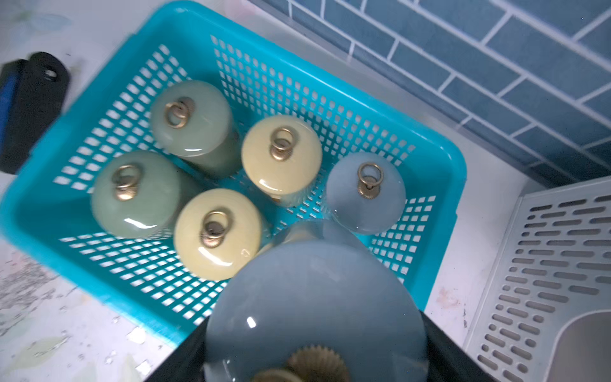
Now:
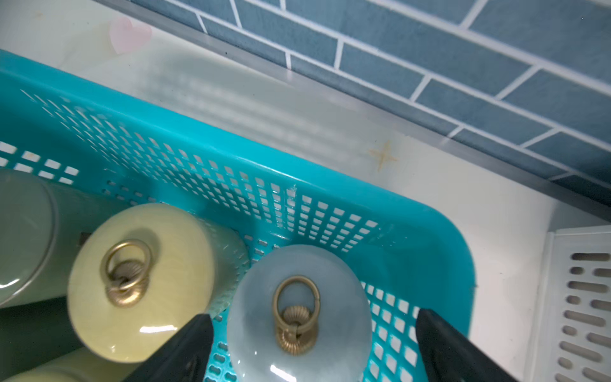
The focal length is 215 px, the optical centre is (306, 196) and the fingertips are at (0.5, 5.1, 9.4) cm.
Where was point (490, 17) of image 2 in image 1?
[499, 39]
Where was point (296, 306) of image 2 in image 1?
[370, 176]
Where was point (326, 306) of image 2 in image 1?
[385, 180]
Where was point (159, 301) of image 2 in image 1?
[297, 163]
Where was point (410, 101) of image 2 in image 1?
[437, 92]
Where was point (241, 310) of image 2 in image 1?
[338, 173]
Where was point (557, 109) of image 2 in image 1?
[535, 108]
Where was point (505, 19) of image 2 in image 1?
[508, 42]
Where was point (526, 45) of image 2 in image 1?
[518, 61]
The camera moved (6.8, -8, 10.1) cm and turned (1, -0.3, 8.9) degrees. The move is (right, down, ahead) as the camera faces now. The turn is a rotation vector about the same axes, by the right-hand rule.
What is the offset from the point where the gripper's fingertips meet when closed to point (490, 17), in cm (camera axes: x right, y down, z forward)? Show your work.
Match in image 1: (499, 39)
Lens distortion: small, but non-square pixels can throw off triangulation
Depth ≈ 15.4 cm
Right of the camera ≈ 13.2 cm
Down from the camera ≈ -12.0 cm
From the fingertips = (right, down, depth) - fingertips = (13.2, -12.0, 15.4) - (0.5, 5.1, 9.4) = (12.7, -17.1, 6.0) cm
Would closing now pinch that exact spot? no
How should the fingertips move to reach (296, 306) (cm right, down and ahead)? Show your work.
Match in image 1: (370, 176)
Lens distortion: small
Without the rotation = (370, 176) rotated by (-1, 0.3, -8.9) degrees = (368, 170)
Disparity in y = 170 - 306 = -136 px
Pixels from centre = 170 - 196 = -26 px
Depth = (focal length * move down - pixels from centre * move ahead) / disparity = (215 * (-8) - (-26) * 10.1) / (-136) = (-1720 - (-262.6)) / (-136) = -1457.4 / (-136) = 10.7 cm
Right of the camera ≈ -0.5 cm
Down from the camera ≈ 5.1 cm
From the fingertips = (right, down, depth) - fingertips = (-0.5, 5.1, 10.7) - (0.5, 5.1, 9.4) = (-1.0, 0.0, 1.3) cm
Would closing now pinch that exact spot? maybe
